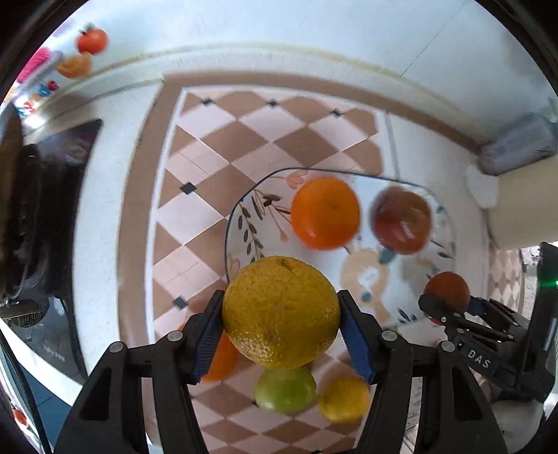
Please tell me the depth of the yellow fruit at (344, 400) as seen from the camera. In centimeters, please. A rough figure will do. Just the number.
16

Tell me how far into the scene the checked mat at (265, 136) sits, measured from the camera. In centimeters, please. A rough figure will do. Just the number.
23

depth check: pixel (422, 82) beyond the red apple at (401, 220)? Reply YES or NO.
YES.

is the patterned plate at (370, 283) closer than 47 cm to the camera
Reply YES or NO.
YES.

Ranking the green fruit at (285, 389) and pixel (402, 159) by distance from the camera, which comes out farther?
pixel (402, 159)

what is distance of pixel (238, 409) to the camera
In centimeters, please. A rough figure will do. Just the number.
19

